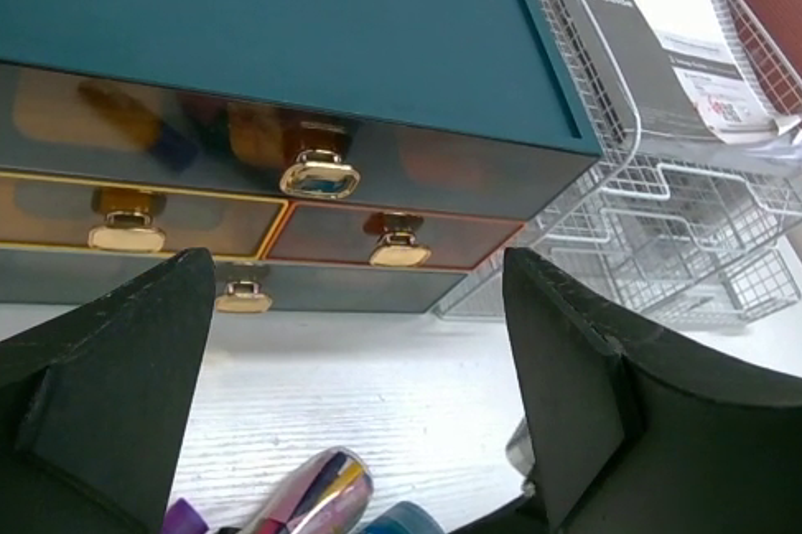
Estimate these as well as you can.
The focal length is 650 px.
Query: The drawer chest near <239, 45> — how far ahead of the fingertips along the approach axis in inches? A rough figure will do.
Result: 6
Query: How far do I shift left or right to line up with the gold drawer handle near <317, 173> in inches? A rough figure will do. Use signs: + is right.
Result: -1
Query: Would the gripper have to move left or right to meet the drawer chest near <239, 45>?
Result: left
